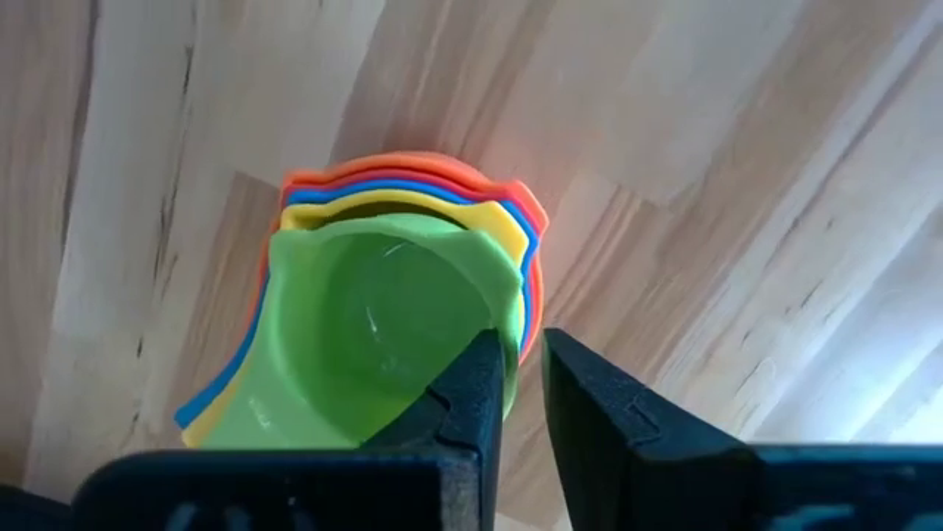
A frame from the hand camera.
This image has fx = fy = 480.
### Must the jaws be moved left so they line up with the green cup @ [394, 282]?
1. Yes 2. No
1.

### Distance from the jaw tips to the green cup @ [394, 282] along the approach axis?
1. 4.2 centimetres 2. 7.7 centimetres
1.

